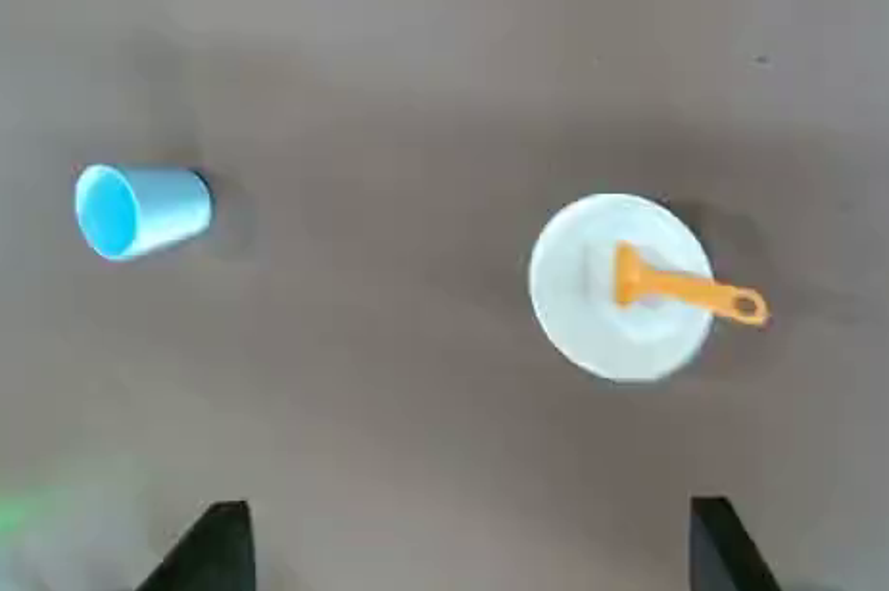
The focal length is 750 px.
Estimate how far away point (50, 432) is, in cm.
82.2
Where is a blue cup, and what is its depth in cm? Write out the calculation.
Location: (135, 212)
Edges: (144, 169), (144, 254)
Span in pixels = 254 − 169 = 85 px
Physical span ≈ 6.8 cm
Distance = focal length × physical span / span in pixels = 750 × 6.8 / 85 = 60.0 cm
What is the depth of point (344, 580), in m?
0.678
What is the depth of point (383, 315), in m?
0.603
